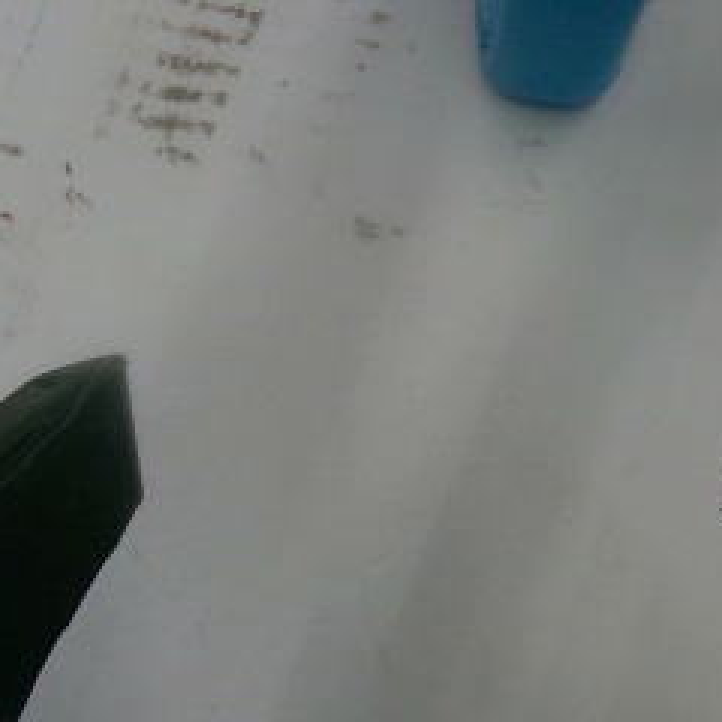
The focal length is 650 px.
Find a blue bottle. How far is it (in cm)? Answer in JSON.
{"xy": [555, 40], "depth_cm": 17.7}
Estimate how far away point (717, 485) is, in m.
0.18
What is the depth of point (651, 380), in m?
0.19
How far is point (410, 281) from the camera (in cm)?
20.0
